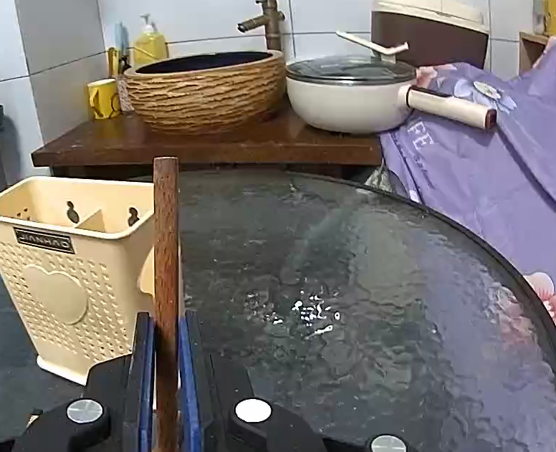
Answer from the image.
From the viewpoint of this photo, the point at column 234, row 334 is 15 in away.
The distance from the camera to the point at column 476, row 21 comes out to 36 in.
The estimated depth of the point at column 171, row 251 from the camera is 4 in.
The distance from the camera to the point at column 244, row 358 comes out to 14 in.
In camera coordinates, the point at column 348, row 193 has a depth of 25 in.
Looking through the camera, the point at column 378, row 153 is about 33 in away.
